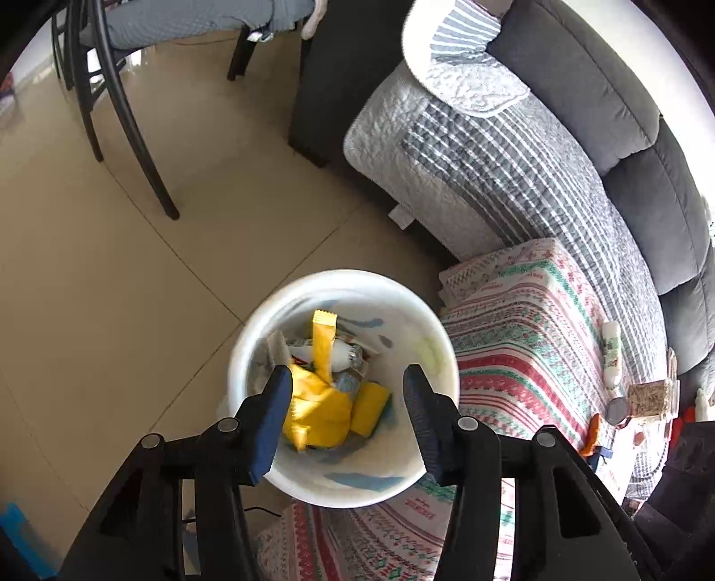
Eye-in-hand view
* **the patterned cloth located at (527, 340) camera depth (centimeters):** 26
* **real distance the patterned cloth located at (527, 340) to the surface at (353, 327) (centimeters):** 21
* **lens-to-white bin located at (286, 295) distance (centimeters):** 20
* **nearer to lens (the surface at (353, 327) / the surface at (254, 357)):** surface at (254, 357)
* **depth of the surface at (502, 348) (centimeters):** 28
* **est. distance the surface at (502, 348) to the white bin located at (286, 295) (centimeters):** 24
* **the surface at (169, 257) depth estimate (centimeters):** 47
